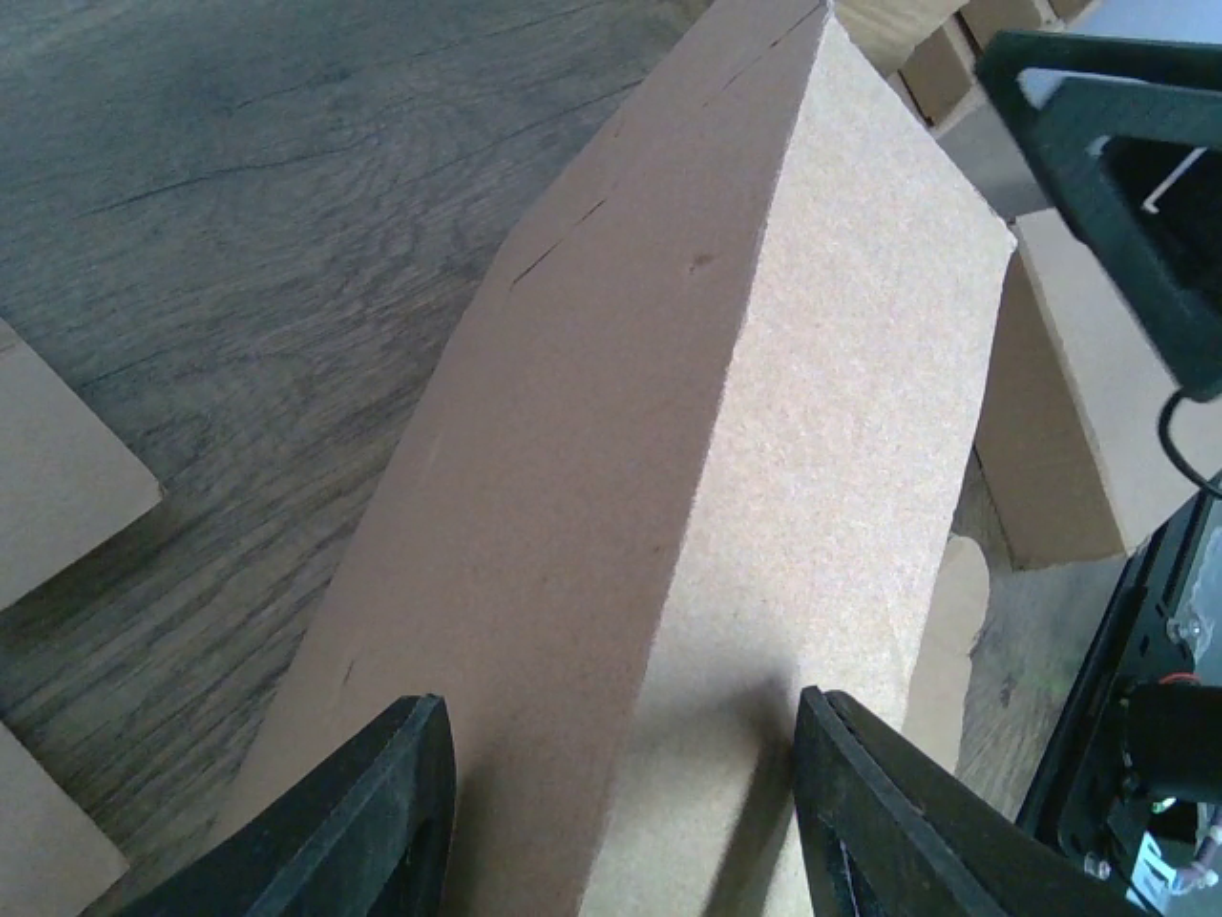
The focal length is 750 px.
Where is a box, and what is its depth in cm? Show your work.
Position in the image: (1083, 486)
Opposite edges: (1036, 214), (1103, 557)
Apparent size = sqrt((1103 - 1036)**2 + (557 - 214)**2) = 349 px
Physical size ~ 18.3 cm
Distance = focal length * physical size / apparent size = 750 * 18.3 / 349 = 39.3 cm
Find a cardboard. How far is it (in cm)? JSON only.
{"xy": [663, 505], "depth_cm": 9.4}
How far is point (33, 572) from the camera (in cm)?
18.1
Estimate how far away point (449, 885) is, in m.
0.090
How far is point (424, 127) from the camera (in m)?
0.281
